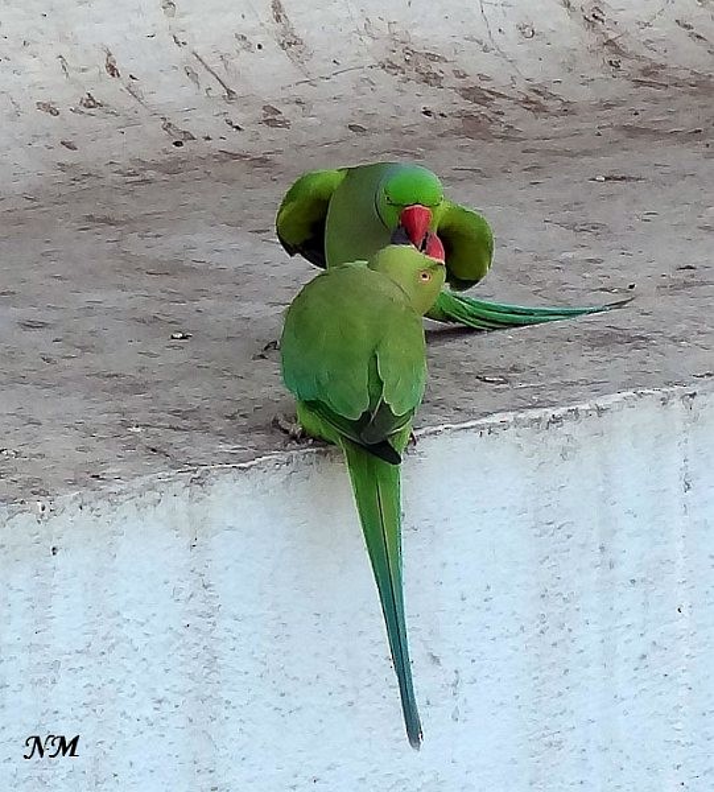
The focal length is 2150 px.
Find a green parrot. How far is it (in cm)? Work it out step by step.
Position in the image: (367, 401)
Edge pixels: (359, 263), (415, 746)
Size in pixels = sqrt((415 - 359)**2 + (746 - 263)**2) = 486 px
True size ~ 30.0 cm
Distance = focal length * true size / size in pixels = 2150 * 30.0 / 486 = 132.7 cm
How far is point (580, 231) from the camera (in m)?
1.93
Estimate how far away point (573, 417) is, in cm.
144.6
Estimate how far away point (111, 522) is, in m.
1.33
